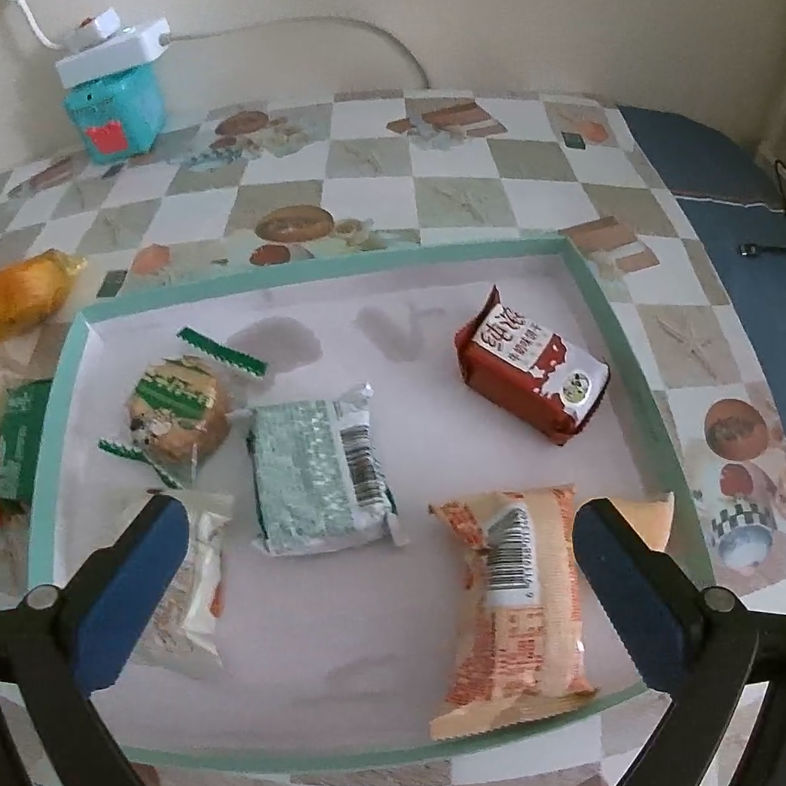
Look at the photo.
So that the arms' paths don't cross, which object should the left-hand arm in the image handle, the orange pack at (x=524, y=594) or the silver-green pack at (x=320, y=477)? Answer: The silver-green pack
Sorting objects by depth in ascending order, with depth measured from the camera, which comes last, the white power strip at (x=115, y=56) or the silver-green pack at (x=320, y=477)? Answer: The white power strip
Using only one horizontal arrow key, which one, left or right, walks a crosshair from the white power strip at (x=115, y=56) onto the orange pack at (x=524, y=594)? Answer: Right
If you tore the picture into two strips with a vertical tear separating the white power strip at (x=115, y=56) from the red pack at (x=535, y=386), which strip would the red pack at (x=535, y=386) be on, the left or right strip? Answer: Right
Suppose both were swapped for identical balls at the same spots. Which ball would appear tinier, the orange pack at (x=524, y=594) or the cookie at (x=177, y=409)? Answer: The cookie
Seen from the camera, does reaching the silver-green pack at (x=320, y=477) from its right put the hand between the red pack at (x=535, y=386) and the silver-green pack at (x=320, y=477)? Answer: Yes
